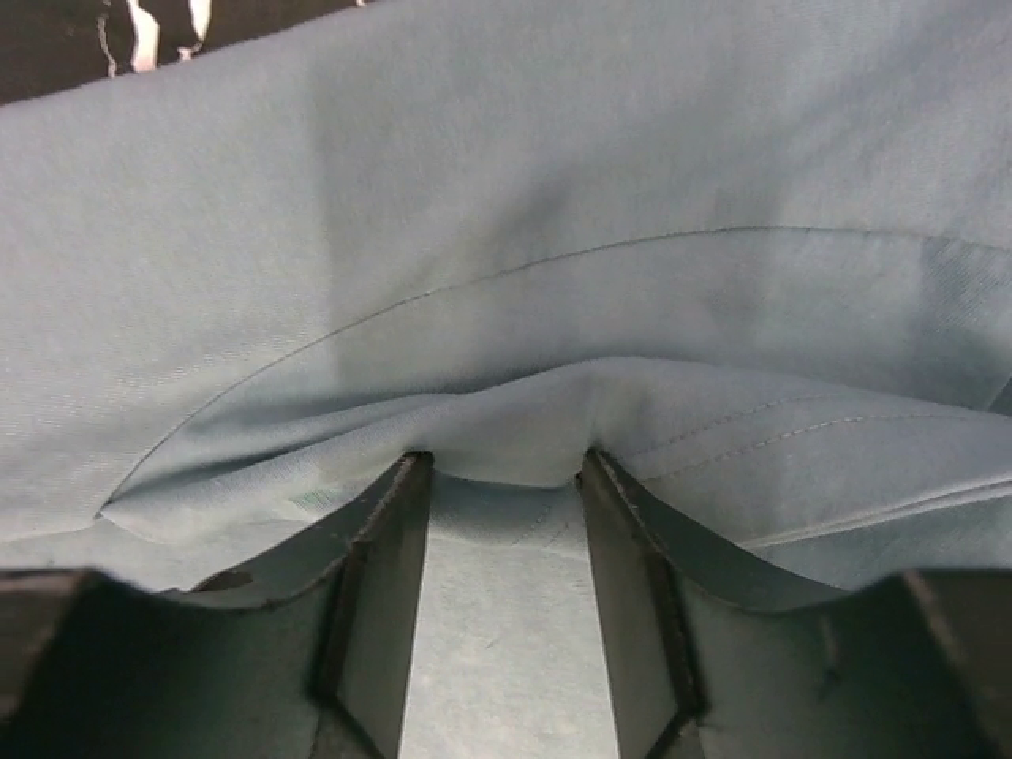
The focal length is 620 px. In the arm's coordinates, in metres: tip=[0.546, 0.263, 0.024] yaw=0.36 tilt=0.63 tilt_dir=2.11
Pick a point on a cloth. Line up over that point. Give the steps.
Cloth: at (521, 190)
Going straight down, the gripper lands at: (505, 466)
Offset right in the picture ≈ 0.004 m
Offset up in the picture ≈ 0.064 m
Picture right, in the arm's axes = (cos(yaw), sin(yaw)) = (cos(0.36), sin(0.36)) = (0.936, 0.352)
Picture up, in the arm's axes = (-sin(yaw), cos(yaw)) = (-0.352, 0.936)
Move = offset right × picture right + offset up × picture up = 0.004 × (0.936, 0.352) + 0.064 × (-0.352, 0.936) = (-0.019, 0.061) m
Target = tip + move = (0.546, 0.263) + (-0.019, 0.061) = (0.527, 0.324) m
Distance to move = √((-0.019)² + 0.061²) = 0.064 m
Already lined up (within 0.02 m)? 0.064 ≥ 0.02, so no
